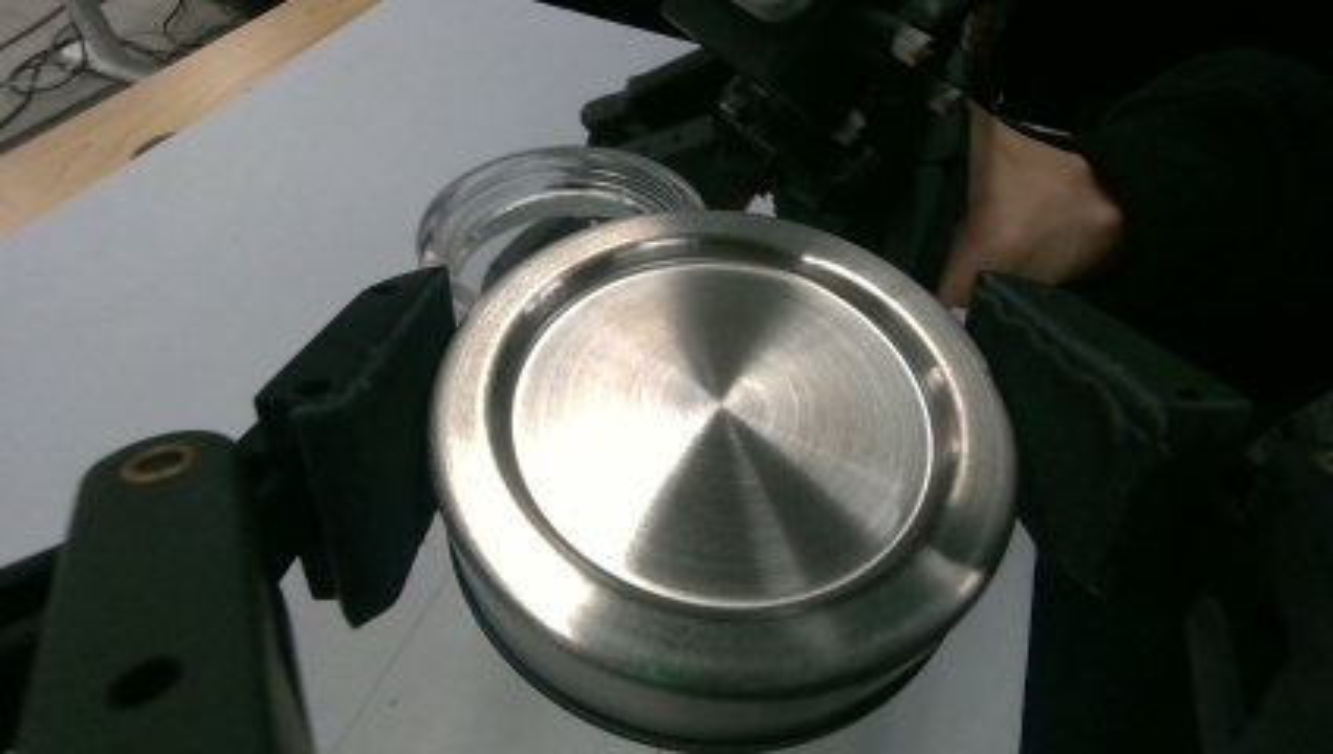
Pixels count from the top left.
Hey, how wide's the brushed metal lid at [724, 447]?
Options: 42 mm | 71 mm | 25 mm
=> 71 mm
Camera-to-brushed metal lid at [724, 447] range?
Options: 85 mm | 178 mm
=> 85 mm
